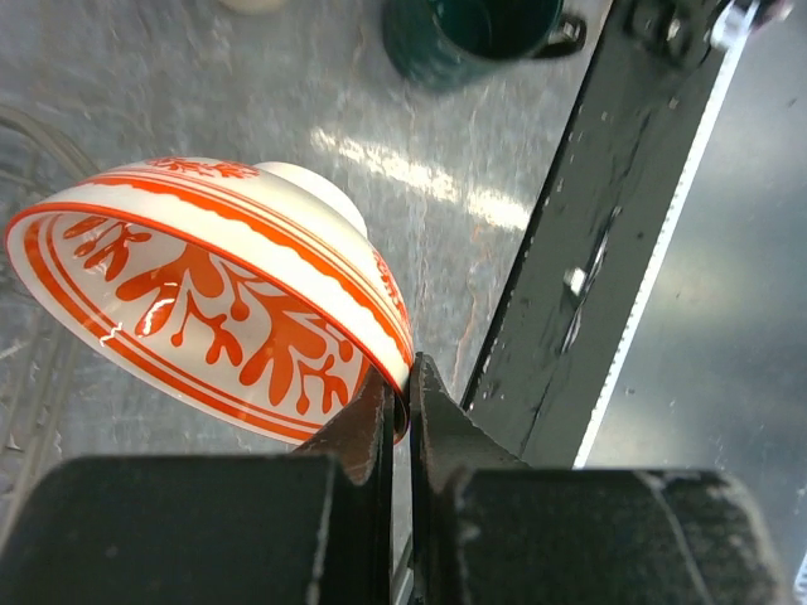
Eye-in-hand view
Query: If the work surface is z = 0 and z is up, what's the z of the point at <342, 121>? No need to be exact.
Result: approximately 0 inches
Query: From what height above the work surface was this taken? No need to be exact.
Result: approximately 14 inches
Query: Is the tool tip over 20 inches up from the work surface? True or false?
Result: false
